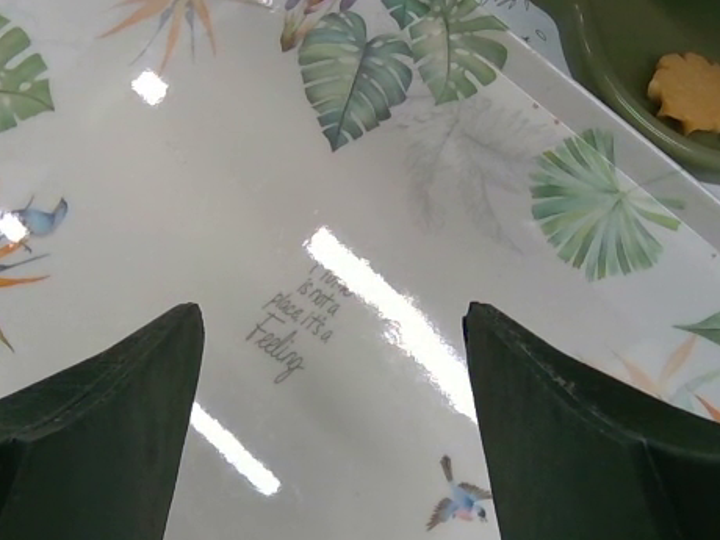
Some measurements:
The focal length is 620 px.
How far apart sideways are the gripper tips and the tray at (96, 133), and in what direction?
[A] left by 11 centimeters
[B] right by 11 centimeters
A

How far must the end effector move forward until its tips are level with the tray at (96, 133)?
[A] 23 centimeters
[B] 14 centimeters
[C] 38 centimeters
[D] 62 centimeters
B

